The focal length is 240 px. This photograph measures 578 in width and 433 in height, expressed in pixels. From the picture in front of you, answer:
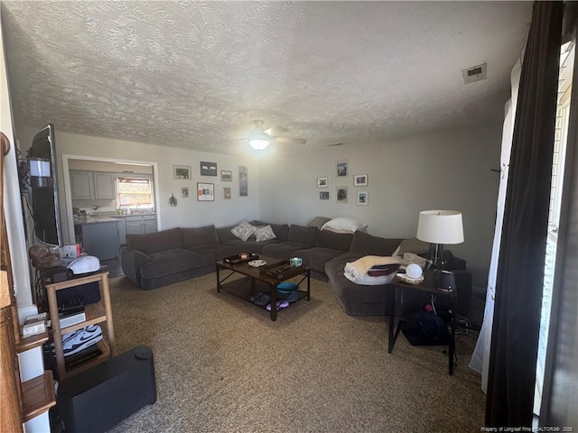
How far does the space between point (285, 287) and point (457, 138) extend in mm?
3189

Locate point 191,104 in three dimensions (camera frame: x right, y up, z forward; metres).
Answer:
(-1.00, 1.16, 2.44)

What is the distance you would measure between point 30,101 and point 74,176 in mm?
3912

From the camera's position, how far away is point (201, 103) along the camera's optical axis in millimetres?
2416

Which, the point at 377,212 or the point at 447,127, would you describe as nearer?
the point at 447,127

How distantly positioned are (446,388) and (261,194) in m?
5.21

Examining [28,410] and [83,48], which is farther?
[83,48]

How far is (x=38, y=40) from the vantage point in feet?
4.66

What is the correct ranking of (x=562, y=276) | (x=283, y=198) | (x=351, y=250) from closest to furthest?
1. (x=562, y=276)
2. (x=351, y=250)
3. (x=283, y=198)

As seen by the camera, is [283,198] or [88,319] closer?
[88,319]

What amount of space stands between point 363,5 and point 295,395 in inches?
93.7

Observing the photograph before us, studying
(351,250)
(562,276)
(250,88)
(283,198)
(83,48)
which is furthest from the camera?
(283,198)

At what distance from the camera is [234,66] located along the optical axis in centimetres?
170

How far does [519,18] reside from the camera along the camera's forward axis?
1245 mm

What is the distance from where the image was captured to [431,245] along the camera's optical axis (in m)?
2.40

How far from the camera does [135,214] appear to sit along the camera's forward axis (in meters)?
6.19

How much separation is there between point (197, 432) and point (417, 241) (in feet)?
10.1

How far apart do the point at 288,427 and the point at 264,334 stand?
0.97m

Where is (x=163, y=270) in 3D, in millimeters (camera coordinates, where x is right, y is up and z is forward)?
(-1881, -802, 3537)

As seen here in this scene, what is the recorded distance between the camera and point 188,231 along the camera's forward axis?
457cm

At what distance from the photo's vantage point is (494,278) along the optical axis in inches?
65.2

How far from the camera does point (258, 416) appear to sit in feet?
4.99

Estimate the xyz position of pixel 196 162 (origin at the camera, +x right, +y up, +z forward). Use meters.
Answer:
(-1.96, 1.14, 5.02)
